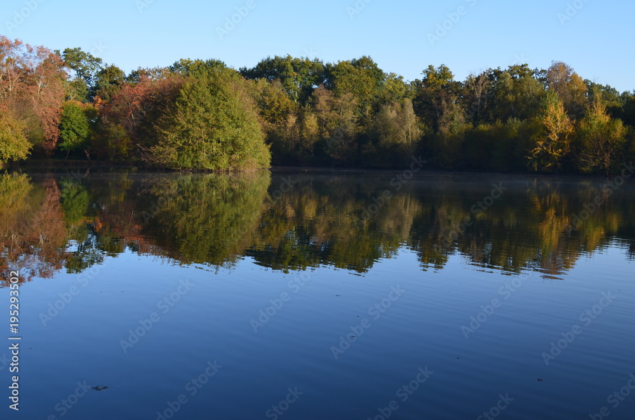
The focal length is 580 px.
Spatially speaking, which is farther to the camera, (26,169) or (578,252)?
(26,169)

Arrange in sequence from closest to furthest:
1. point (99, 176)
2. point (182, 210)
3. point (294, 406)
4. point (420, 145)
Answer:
point (294, 406) → point (182, 210) → point (99, 176) → point (420, 145)

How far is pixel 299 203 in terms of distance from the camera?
27984 millimetres

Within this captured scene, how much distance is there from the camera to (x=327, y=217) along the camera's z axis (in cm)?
2220

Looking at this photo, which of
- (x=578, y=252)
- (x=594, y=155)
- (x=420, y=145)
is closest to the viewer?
(x=578, y=252)

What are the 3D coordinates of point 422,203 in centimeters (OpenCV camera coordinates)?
(525, -30, 2905)

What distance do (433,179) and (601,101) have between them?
91.3ft

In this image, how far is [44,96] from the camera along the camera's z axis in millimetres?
56188

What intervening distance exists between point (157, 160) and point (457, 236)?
42.5 metres

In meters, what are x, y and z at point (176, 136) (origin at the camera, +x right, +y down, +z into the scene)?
(-12.96, -6.76, 53.59)

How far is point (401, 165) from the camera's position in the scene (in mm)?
79062

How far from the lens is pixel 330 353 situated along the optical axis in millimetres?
7477

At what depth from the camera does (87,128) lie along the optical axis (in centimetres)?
6938

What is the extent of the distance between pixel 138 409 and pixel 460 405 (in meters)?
3.28

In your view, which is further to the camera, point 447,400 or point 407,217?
point 407,217

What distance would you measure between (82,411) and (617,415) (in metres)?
5.35

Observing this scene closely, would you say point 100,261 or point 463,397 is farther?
point 100,261

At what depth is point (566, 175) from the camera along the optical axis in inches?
2704

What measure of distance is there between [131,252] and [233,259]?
274 centimetres

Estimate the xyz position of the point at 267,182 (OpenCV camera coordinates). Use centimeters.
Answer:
(-390, -216, 4547)

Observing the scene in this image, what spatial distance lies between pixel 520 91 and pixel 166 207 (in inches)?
2471

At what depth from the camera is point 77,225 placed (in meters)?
18.2

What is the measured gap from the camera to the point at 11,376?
6.36m
